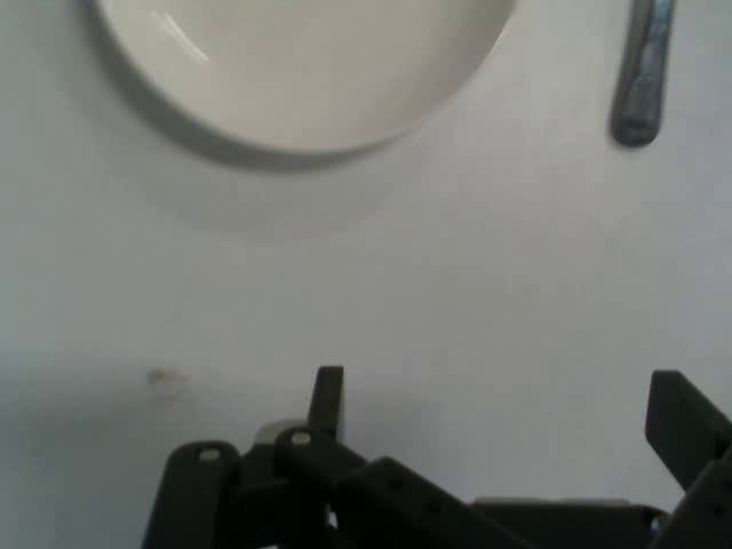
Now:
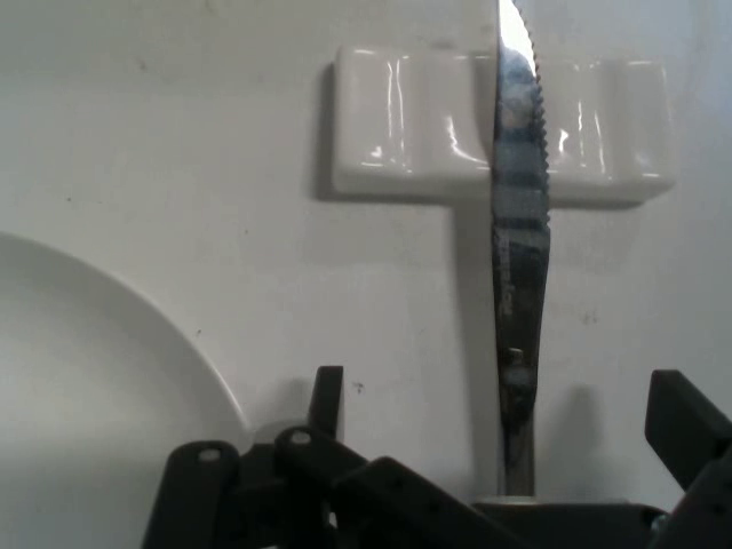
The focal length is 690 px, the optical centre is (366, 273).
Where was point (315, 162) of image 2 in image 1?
out of view
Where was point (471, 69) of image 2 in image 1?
out of view
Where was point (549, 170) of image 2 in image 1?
out of view
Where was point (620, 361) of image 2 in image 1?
out of view
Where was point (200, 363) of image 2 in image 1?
out of view
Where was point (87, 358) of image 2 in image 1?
out of view
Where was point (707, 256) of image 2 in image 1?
out of view
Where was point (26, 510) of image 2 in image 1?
out of view
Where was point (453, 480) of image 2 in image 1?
out of view
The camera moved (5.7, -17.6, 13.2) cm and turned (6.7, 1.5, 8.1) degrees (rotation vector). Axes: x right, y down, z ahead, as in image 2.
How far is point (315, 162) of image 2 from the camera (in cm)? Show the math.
In image 1: out of view, so can't triangulate
Depth ≈ 21.9 cm
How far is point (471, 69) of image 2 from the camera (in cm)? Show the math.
In image 1: out of view, so can't triangulate
Depth ≈ 21.2 cm
